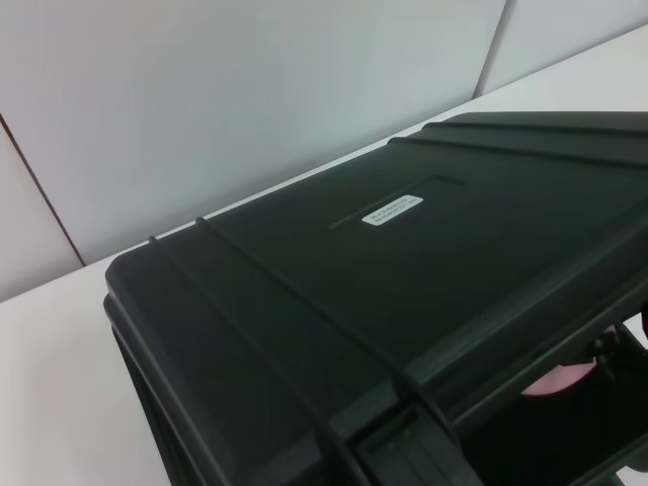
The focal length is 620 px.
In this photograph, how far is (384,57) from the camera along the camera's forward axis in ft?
1.653

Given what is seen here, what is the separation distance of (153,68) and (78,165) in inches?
3.26

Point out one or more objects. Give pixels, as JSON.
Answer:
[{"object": "raised lid", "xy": [405, 264]}]

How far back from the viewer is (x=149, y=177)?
455 millimetres

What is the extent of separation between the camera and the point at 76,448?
1.280 ft

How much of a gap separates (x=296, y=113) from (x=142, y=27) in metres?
0.151

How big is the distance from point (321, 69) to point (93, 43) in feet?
0.575

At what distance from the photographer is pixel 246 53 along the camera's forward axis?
42.5cm

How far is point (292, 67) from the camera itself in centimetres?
45.6

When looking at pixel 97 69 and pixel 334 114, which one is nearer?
pixel 97 69

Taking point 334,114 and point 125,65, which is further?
point 334,114

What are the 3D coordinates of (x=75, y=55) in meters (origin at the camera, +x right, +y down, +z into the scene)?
(-0.142, -0.112, 0.358)

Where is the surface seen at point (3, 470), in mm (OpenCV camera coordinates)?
(-194, 133, 378)

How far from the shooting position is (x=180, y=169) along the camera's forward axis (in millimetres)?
467

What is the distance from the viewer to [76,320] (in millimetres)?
447

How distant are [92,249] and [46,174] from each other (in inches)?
3.52

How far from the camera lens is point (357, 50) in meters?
0.482
